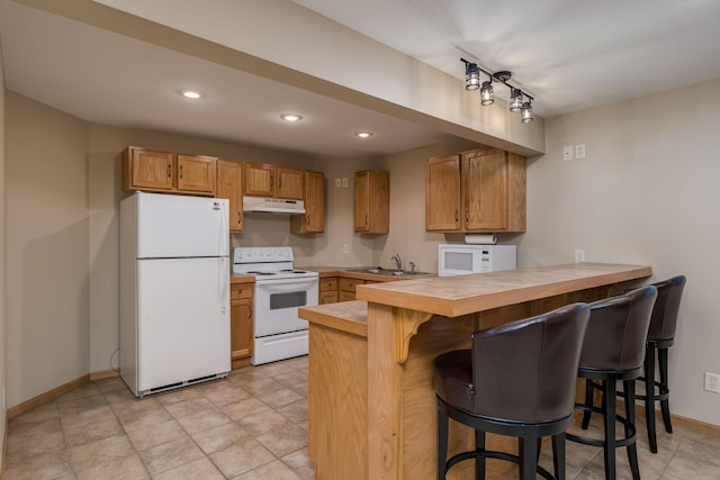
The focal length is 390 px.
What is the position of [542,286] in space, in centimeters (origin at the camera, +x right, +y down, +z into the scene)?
(78, 20, 164)

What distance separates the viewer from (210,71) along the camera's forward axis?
2463 millimetres

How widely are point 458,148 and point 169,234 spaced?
9.64 feet

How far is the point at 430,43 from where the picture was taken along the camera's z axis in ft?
6.79

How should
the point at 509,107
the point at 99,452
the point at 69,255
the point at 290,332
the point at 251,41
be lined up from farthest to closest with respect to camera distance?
the point at 290,332 → the point at 69,255 → the point at 509,107 → the point at 99,452 → the point at 251,41

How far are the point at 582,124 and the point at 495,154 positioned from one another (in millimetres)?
698

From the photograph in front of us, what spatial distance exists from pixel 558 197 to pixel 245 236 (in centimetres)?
328

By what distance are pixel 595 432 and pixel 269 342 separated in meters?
2.86

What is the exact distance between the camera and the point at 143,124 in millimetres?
3574

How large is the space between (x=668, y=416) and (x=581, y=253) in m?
1.25

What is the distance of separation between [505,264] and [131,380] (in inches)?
132

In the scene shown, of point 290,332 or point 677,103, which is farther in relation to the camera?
point 290,332

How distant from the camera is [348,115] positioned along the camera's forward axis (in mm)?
3336

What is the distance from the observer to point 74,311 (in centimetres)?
335

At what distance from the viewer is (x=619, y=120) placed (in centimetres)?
297

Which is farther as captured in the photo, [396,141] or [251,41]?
[396,141]

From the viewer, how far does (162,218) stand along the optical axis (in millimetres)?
3195

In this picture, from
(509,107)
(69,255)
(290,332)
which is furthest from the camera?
(290,332)

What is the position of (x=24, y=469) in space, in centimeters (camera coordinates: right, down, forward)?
(-187, 128, 215)

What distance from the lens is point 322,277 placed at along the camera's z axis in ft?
14.6

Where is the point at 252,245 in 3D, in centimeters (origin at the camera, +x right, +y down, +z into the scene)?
(-127, 7, 457)

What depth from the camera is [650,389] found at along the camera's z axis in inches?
91.7

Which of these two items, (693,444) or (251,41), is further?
(693,444)
